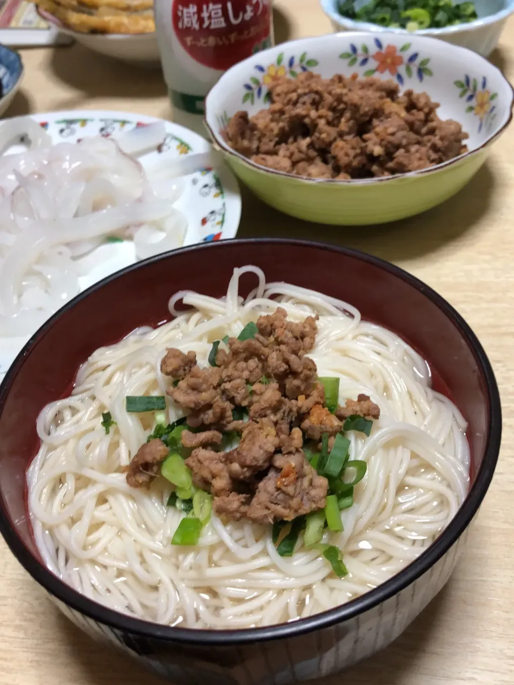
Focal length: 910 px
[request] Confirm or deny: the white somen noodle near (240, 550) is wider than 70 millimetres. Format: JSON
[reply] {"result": true}
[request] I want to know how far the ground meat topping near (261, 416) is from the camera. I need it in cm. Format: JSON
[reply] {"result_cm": 25.6}
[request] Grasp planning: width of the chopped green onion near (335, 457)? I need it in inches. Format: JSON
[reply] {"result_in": 0.3}
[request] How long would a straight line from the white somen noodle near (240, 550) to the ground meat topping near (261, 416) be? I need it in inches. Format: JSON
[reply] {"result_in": 1.5}
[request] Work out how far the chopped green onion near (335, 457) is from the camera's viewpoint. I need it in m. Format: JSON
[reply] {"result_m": 0.249}
